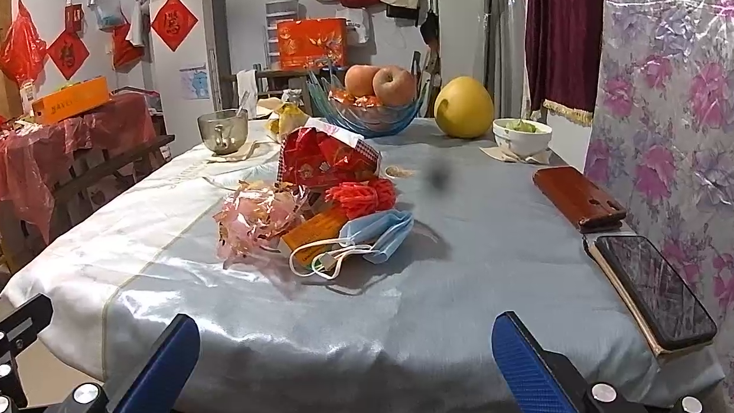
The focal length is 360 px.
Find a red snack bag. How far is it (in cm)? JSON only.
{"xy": [325, 161], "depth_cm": 34.9}
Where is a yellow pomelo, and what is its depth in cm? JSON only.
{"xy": [464, 108], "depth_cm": 66.6}
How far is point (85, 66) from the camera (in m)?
2.14
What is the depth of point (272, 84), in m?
2.32
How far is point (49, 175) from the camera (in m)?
1.20
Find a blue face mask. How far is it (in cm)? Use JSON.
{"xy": [378, 235], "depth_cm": 33.5}
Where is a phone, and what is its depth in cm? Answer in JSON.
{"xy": [653, 291], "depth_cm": 22.2}
